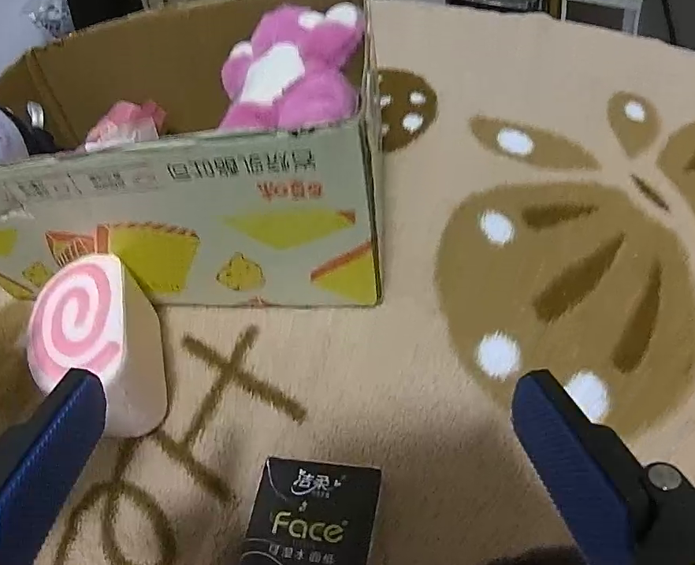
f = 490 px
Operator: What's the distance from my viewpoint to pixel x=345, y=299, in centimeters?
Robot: 23.9 centimeters.
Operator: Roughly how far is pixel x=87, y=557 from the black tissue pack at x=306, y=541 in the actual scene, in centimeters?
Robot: 10.4 centimeters.
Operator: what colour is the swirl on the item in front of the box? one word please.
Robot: pink
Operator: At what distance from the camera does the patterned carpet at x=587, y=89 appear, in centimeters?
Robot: 34.5 centimeters.
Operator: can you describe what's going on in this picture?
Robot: a gripper with two dark blue fingers is held over a tan surface with brown patterns and white spots. an open cardboard box with a plush toy and a few other things inside sits at the back. a swirl-patterned item and a small packet lie in front of it.
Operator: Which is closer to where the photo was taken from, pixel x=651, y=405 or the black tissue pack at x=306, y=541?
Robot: The black tissue pack at x=306, y=541.
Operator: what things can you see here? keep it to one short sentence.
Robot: there's a cardboard box, a plush toy, a swirl-patterned item, a packet labelled face and two gripper fingers.
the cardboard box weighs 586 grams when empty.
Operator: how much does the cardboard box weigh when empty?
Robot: 586 grams
